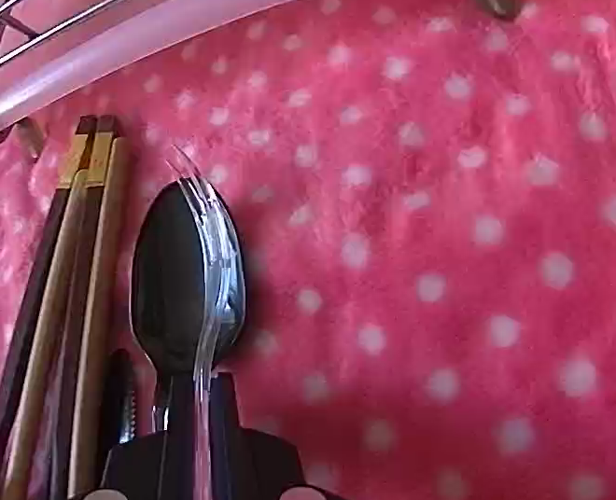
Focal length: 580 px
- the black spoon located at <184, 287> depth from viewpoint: 0.141 m
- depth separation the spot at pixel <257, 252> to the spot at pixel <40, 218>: 0.054 m
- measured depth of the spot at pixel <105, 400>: 0.150 m
